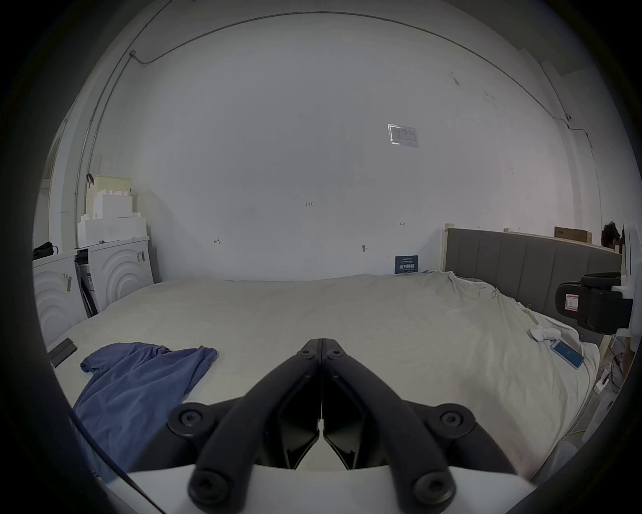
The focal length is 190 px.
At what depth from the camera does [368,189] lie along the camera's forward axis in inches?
44.17

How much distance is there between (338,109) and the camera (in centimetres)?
101.7

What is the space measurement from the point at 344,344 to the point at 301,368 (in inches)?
18.04

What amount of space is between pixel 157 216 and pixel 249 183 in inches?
33.18

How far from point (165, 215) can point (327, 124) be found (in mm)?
1345

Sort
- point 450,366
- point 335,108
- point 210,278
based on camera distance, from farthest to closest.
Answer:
point 210,278 → point 335,108 → point 450,366

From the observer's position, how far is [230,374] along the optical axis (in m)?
0.35

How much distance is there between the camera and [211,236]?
114.4 cm

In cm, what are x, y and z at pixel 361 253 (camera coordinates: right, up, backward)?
(25.6, 2.7, -118.8)

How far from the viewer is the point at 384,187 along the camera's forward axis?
3.677 feet

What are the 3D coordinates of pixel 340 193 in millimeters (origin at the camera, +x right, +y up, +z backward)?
(115, 394, -1123)

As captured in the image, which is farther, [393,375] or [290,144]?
[290,144]

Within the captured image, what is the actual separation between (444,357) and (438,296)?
0.41m

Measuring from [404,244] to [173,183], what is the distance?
172.7cm

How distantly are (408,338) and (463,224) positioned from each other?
3.874ft

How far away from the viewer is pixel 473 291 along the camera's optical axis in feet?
2.30

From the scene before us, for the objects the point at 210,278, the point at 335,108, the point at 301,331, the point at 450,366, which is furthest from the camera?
the point at 210,278

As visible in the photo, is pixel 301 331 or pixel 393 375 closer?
pixel 393 375

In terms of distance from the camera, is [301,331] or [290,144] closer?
[301,331]

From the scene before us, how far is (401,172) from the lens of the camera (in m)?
1.10

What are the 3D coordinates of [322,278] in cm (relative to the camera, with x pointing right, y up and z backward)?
(0.3, -13.3, -120.5)

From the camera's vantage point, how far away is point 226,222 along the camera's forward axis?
1.13 metres

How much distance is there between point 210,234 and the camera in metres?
1.14
